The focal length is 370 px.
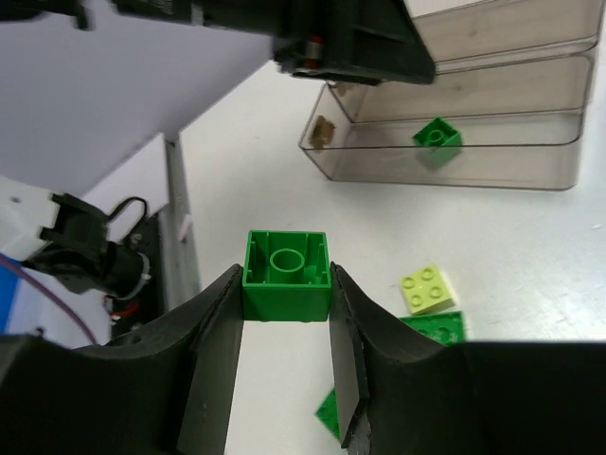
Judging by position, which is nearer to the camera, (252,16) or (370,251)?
(252,16)

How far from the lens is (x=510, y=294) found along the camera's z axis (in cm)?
27.0

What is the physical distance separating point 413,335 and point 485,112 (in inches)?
13.21

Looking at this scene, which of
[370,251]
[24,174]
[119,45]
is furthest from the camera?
[24,174]

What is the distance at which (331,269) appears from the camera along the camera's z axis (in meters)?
0.138

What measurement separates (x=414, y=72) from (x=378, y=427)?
0.773 feet

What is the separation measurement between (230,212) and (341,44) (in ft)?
0.998

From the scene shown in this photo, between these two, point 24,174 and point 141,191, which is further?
point 24,174

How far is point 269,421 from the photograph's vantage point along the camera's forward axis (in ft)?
1.062

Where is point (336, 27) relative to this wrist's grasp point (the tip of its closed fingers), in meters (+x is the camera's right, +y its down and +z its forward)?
(0.025, -0.132, 0.058)

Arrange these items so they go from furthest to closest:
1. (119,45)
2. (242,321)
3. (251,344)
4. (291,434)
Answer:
(119,45), (251,344), (291,434), (242,321)

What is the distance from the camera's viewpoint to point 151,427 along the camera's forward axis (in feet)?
0.198

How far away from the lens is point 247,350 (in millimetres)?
369

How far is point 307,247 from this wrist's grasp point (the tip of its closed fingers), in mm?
13

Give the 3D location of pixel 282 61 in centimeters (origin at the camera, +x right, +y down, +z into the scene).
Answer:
(-1.5, -12.3, 26.5)

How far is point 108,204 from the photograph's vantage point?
2.170 feet

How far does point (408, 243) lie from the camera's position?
0.330 m

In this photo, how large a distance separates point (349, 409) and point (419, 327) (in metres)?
0.216

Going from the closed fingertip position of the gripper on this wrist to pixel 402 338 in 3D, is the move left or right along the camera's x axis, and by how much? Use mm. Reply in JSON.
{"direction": "right", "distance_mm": 27}

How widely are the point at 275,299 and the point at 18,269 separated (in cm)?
40.5

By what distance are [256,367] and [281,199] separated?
0.622 ft

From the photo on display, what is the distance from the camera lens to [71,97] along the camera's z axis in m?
0.596

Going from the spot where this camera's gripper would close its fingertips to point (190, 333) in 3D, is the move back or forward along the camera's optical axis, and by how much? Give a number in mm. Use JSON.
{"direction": "back", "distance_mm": 69}

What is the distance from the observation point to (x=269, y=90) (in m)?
0.562

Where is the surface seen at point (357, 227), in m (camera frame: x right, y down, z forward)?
(0.053, -0.005, 0.366)

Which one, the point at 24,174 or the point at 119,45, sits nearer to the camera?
the point at 119,45

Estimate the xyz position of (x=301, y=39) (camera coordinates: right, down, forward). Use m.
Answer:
(-0.001, -0.117, 0.223)
